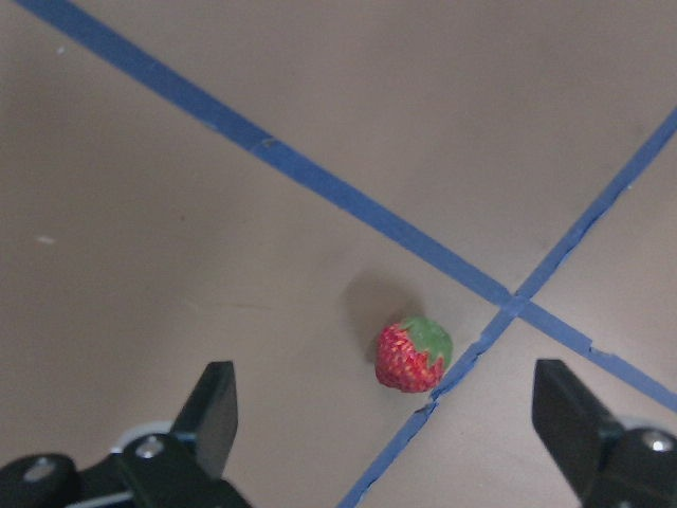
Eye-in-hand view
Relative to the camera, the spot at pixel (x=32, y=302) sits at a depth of 192mm.
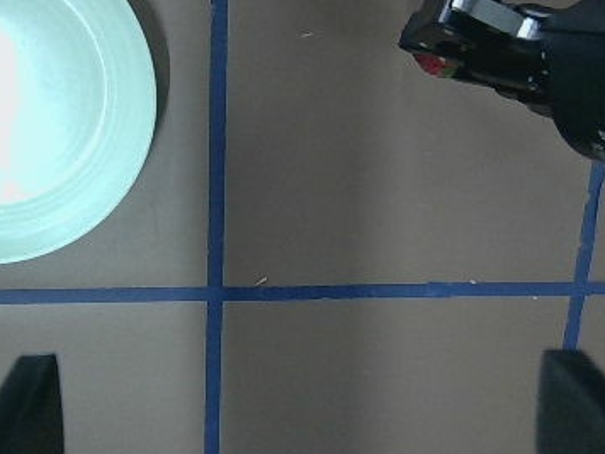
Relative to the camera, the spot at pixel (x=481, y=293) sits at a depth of 530mm.
